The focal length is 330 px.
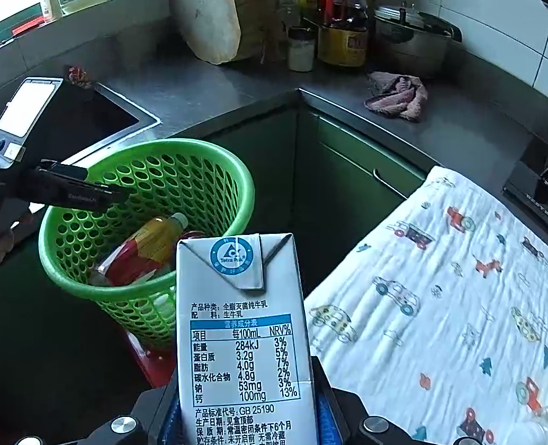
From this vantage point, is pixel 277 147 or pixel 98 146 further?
pixel 277 147

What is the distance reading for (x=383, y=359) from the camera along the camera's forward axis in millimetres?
248

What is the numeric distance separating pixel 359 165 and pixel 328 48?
32.0cm

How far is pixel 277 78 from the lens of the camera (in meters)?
0.691

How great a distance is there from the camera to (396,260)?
32.3 centimetres

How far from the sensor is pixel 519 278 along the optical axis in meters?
0.313

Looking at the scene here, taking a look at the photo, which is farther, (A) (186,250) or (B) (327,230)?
(B) (327,230)

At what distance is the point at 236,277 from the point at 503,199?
0.520 m

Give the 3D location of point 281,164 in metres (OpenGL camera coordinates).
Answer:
(0.020, 0.137, -0.765)

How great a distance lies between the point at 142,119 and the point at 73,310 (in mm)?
394

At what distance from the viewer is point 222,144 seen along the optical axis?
60.8 cm

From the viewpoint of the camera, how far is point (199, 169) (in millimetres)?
462

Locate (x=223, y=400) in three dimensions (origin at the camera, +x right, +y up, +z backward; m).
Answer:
(-0.015, -0.052, -0.085)

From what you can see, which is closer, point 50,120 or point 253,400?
point 253,400

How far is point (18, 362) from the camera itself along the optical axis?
1.554ft

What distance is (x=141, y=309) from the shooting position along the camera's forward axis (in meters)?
0.326

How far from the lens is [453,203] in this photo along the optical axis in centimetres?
38.8

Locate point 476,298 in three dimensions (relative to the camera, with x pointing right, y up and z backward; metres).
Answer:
(0.218, -0.069, -0.292)

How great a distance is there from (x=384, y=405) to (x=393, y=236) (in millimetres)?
186

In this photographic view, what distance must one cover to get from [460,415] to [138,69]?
0.980m

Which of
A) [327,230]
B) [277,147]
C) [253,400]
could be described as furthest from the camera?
[327,230]

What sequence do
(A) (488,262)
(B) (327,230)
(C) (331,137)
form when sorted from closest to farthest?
(A) (488,262) < (C) (331,137) < (B) (327,230)

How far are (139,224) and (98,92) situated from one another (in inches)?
17.04
